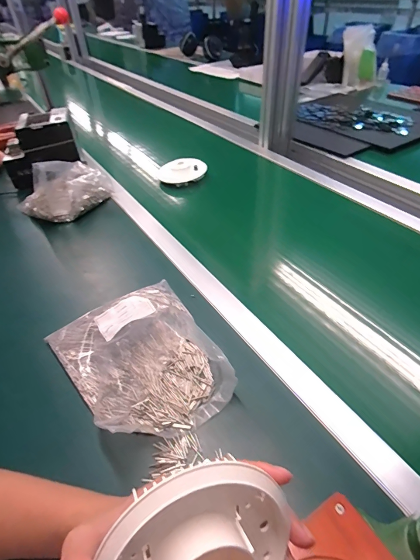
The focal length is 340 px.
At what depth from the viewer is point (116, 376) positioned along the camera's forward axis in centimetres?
44.3

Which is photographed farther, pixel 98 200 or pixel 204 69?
pixel 204 69

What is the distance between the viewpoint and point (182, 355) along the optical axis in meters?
0.470

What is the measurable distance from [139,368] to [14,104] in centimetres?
158.0

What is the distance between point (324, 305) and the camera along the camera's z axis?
1.743 feet

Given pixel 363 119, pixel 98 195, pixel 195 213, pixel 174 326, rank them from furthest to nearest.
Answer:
1. pixel 195 213
2. pixel 363 119
3. pixel 98 195
4. pixel 174 326

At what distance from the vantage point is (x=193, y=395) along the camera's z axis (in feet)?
1.404

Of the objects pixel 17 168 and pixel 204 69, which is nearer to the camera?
pixel 17 168

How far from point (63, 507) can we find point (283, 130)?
105.7 cm

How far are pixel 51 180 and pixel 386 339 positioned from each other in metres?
0.701

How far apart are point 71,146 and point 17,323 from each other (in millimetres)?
518

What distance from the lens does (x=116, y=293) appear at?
57.8 centimetres

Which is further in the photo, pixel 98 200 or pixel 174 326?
pixel 98 200

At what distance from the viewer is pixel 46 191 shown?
2.410ft

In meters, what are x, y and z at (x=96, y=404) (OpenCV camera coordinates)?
(-0.140, 0.154, 0.419)

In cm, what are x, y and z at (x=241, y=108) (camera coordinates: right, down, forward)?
(19.6, -106.3, 210.2)

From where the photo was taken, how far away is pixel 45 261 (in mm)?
660

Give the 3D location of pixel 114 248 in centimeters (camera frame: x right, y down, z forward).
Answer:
(-19.6, -6.5, 69.4)

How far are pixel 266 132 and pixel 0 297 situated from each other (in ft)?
2.759

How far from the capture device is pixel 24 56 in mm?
1084

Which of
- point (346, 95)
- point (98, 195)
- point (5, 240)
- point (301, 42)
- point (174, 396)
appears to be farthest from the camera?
point (346, 95)

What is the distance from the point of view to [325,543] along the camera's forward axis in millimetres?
268

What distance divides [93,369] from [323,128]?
1053 mm
